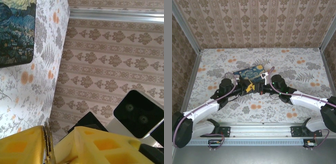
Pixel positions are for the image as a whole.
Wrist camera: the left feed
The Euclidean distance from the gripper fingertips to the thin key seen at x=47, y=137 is 1.5cm.
